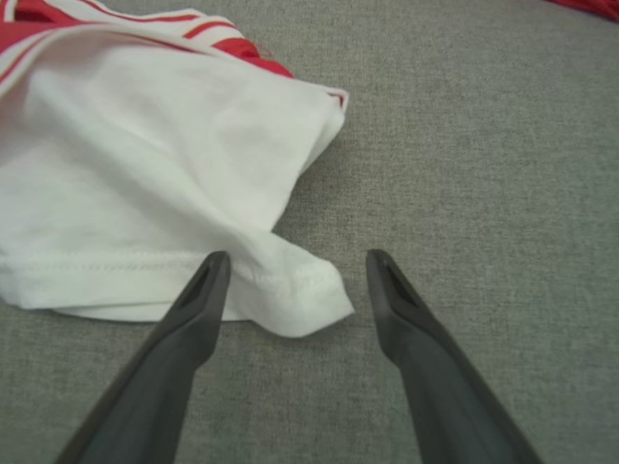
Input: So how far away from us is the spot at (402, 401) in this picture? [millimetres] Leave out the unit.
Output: 105
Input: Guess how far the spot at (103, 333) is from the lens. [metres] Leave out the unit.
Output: 0.110
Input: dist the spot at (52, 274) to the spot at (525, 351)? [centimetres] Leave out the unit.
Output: 15.1
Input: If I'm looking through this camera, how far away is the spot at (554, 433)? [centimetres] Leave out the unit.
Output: 10.4
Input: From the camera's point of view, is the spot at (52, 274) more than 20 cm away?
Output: No.
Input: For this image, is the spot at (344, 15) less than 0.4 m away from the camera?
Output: Yes.
